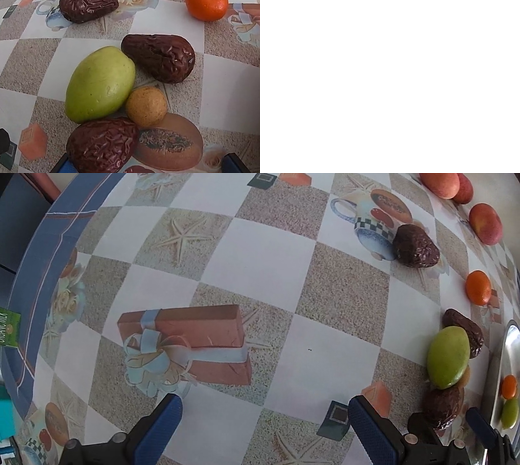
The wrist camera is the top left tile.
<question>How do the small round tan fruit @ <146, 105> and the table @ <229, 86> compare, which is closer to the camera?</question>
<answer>small round tan fruit</answer>
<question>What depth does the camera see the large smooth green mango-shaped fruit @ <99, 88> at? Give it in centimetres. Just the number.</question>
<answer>9.4</answer>
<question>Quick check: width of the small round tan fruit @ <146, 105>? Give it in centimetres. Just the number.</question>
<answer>2.5</answer>
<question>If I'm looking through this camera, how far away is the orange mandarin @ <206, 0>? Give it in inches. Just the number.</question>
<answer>4.8</answer>
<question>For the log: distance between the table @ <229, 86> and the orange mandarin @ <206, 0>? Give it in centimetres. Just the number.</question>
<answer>7.4</answer>
